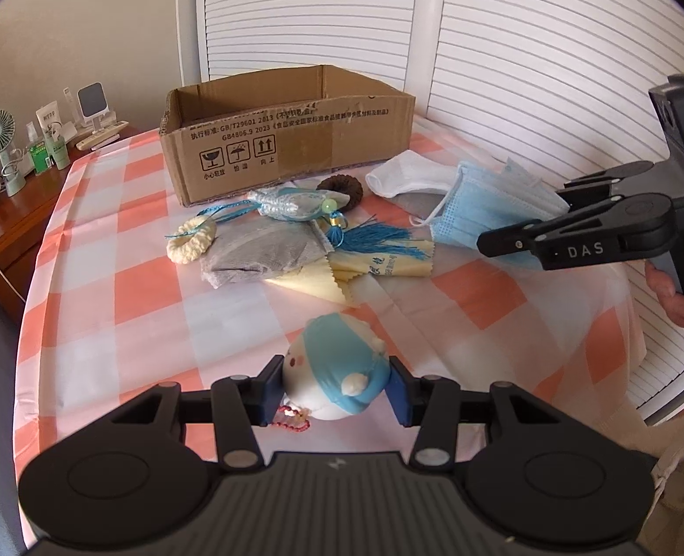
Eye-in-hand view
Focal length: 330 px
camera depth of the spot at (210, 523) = 39 millimeters
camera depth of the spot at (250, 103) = 450 millimeters
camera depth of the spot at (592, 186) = 176 millimeters
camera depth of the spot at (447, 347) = 188 millimeters
